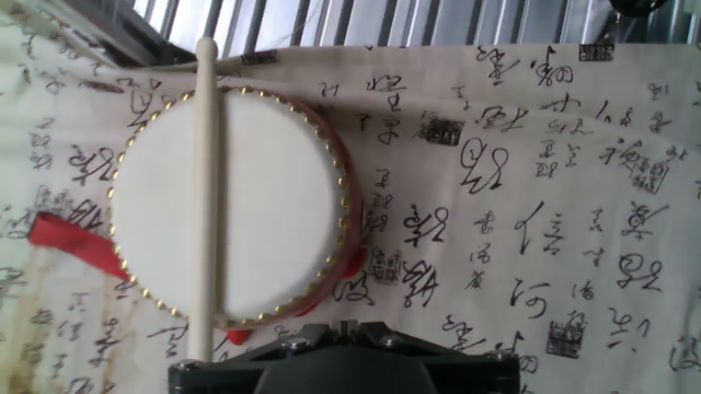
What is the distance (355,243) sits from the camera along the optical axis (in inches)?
14.49

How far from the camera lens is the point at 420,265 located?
43.7cm

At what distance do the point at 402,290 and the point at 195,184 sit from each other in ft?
0.676

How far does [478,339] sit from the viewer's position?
0.438m

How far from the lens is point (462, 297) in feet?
1.437

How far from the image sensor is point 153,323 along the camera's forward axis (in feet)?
1.421

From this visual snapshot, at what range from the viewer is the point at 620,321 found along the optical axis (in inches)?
17.33

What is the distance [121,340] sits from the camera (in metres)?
0.432

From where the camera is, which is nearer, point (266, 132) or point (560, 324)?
point (266, 132)

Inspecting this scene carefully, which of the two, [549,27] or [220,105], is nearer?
[220,105]

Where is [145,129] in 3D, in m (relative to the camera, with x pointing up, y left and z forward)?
(0.042, 0.140, 0.334)

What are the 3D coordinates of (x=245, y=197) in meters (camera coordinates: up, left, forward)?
(-0.003, 0.071, 0.326)

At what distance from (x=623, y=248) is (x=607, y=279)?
0.103ft

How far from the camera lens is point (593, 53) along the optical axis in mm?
455

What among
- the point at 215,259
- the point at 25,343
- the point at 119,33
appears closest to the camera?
the point at 215,259

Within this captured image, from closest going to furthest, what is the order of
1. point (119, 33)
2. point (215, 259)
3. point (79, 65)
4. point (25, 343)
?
point (215, 259), point (119, 33), point (79, 65), point (25, 343)

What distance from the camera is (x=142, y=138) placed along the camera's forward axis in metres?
0.332

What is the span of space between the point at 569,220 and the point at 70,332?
45.0 centimetres

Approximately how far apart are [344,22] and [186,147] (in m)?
0.209

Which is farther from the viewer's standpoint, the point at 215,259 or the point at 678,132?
the point at 678,132

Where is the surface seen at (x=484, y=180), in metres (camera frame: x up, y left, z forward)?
(0.011, -0.118, 0.446)

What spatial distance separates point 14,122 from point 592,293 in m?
0.534

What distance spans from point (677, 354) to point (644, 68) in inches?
10.14
